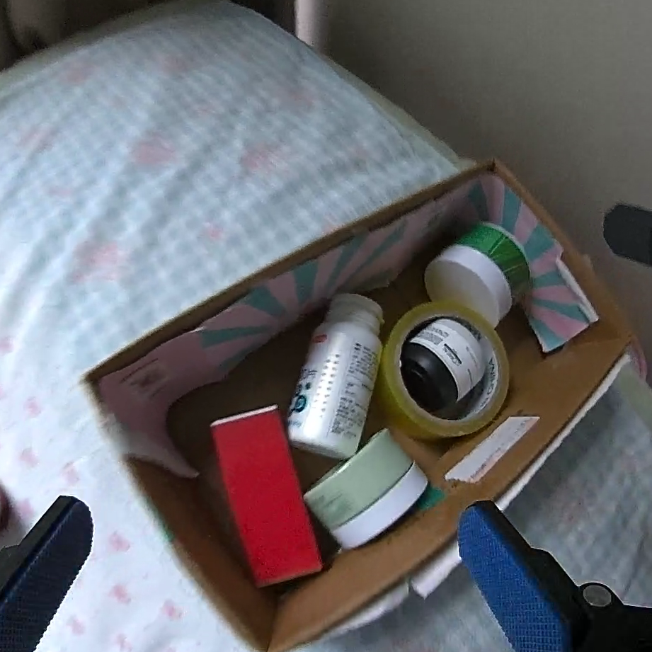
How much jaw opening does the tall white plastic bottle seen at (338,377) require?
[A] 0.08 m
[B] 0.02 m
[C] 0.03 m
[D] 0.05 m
[D]
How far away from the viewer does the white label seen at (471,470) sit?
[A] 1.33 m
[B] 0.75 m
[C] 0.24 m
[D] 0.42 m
[C]
